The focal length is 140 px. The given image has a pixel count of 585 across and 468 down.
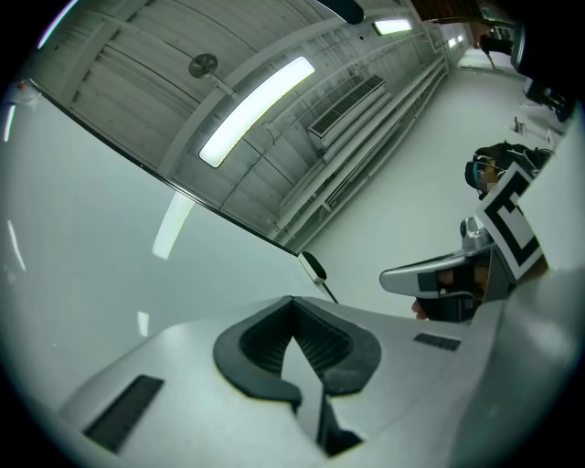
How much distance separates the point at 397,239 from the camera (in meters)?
1.09

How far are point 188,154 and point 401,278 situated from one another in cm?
157.8

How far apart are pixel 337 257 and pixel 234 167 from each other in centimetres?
140.3

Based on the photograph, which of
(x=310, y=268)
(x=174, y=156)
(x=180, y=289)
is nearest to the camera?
(x=180, y=289)

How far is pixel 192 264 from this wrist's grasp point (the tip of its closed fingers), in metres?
0.14

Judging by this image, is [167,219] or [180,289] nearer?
[180,289]

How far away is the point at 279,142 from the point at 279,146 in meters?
0.05

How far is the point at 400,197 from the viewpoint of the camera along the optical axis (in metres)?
1.21

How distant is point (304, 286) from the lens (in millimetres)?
347

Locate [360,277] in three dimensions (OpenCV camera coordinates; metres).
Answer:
(0.624, 0.400, 1.164)

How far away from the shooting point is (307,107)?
1145 millimetres

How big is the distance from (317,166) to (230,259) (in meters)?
1.49

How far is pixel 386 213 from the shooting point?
126.1 centimetres

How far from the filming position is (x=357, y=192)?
1.60 metres

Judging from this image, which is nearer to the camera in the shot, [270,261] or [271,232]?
[270,261]

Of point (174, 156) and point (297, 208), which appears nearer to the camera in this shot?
point (174, 156)

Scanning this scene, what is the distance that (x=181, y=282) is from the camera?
123 mm

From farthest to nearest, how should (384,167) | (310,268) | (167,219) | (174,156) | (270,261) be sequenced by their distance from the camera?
(384,167)
(174,156)
(310,268)
(270,261)
(167,219)

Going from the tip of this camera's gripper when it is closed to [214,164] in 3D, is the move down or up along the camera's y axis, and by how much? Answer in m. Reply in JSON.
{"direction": "up", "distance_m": 0.580}

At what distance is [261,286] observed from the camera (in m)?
0.23

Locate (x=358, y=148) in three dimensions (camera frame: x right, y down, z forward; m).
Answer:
(0.763, -0.989, 1.356)

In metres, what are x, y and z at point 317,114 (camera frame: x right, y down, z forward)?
(0.274, -1.310, 1.223)

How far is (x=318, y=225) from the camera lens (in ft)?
5.46

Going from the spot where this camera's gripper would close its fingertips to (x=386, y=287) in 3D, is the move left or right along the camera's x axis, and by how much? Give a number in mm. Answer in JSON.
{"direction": "right", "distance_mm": 83}

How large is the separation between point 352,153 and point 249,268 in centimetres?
168.9

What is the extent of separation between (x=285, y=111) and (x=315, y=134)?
1.229ft

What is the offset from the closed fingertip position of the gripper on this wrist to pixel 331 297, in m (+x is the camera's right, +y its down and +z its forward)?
(0.112, 0.145, 0.289)
